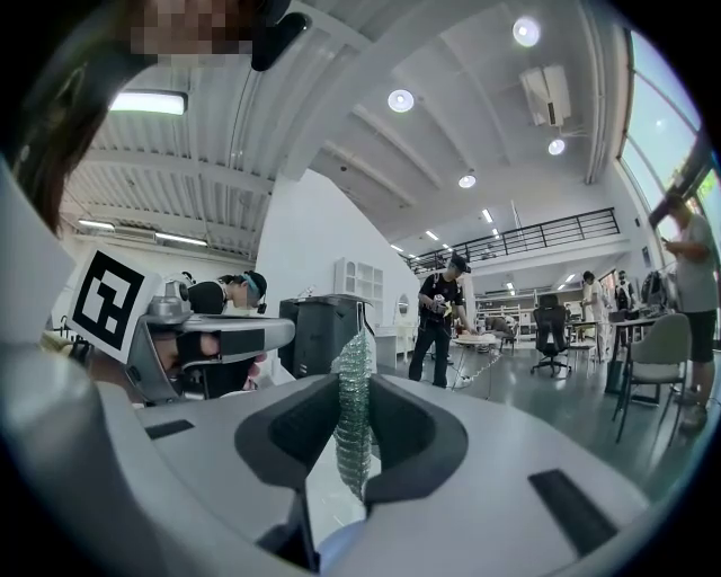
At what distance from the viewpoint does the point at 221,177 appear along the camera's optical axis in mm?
1452

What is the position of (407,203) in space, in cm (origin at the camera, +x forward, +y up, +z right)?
(644.8, 370.9, 205.9)

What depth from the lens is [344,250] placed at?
9.800ft

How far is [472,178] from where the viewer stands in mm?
3642

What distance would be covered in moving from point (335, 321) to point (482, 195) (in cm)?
645.1

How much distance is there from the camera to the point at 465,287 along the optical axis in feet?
15.822

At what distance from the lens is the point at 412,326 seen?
3.402m

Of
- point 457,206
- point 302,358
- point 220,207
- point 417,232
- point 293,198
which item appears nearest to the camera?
point 302,358

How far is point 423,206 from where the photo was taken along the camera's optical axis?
6.155 m

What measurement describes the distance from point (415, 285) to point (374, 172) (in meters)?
4.081

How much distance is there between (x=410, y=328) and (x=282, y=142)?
3.564m

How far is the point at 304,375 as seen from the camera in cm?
125.1

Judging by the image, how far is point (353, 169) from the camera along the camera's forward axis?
4.939 m

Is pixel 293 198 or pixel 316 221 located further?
pixel 316 221

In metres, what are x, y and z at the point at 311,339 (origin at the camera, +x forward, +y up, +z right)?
(1.281, -0.375, -0.365)

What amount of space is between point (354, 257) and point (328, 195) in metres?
1.289

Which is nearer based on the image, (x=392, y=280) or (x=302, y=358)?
(x=302, y=358)

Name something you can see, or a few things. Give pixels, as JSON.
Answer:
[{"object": "scrubber", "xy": [352, 418]}]
